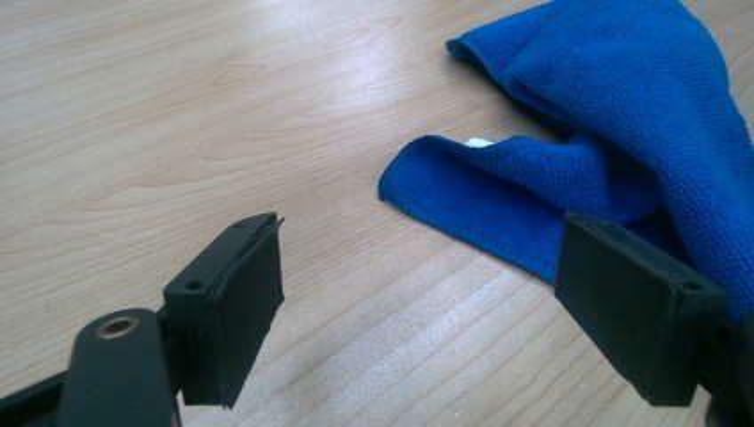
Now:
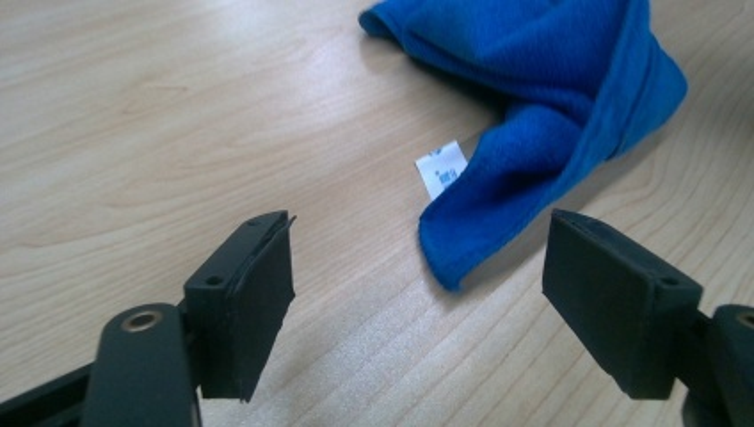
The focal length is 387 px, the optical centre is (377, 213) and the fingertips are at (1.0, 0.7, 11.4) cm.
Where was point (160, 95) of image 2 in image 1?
[244, 70]
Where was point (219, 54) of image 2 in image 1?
[293, 38]
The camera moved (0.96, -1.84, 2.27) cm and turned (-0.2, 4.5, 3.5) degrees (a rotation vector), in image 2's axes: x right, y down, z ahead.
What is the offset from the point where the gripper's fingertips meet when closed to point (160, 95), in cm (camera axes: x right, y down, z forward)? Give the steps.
Same point in image 1: (244, 70)
Lens distortion: small
Corrected for the turn = (244, 70) rotated by (0.2, -4.5, -3.5) degrees = (200, 73)
Parallax in x = 200 - 160 = 40 px
Pixels from centre = 200 - 377 = -177 px
Depth = (focal length * move right - pixels from centre * move ahead) / parallax = (387 * 0.96 - (-177) * 2.27) / 40 = (371.52 - (-401.79)) / 40 = 773.31 / 40 = 19.3 cm
Right of the camera = (x - centre x) * depth / focal length = (160 - 377) * 19.3 / 387 = -10.8 cm
Down from the camera = (y - centre y) * depth / focal length = (95 - 213) * 19.3 / 387 = -5.9 cm
Offset = (right, down, depth) - fingertips = (-10.8, -5.9, 19.3) - (1.0, 0.7, 11.4) = (-11.8, -6.6, 7.9) cm
Between the fingers? no
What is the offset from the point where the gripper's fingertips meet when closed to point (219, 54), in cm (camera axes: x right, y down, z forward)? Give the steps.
Same point in image 1: (293, 38)
Lens distortion: small
Corrected for the turn = (293, 38) rotated by (0.2, -4.5, -3.5) degrees = (249, 39)
Parallax in x = 249 - 219 = 30 px
Pixels from centre = 249 - 377 = -128 px
Depth = (focal length * move right - pixels from centre * move ahead) / parallax = (387 * 0.96 - (-128) * 2.27) / 30 = (371.52 - (-290.56)) / 30 = 662.08 / 30 = 22.1 cm
Right of the camera = (x - centre x) * depth / focal length = (219 - 377) * 22.1 / 387 = -9.0 cm
Down from the camera = (y - centre y) * depth / focal length = (54 - 213) * 22.1 / 387 = -9.1 cm
Offset = (right, down, depth) - fingertips = (-9.0, -9.1, 22.1) - (1.0, 0.7, 11.4) = (-10.0, -9.8, 10.7) cm
Between the fingers? no
